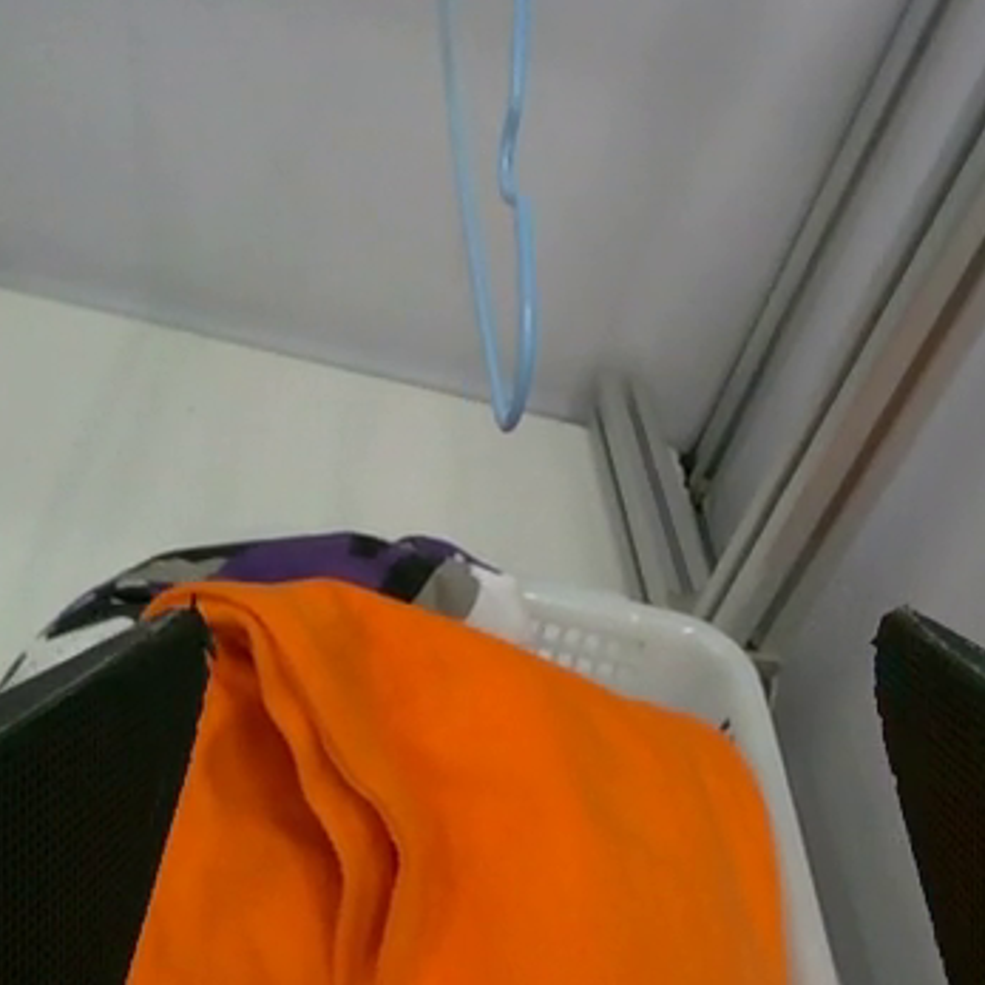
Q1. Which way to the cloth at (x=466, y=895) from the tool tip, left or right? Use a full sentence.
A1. To center on the cloth at (x=466, y=895), the arm must translate left.

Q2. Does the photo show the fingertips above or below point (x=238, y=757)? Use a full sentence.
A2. The fingertips appear above point (x=238, y=757) in the photo.

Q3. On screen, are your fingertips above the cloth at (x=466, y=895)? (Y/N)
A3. Y.

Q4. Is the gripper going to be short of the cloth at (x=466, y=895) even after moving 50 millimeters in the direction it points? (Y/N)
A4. N

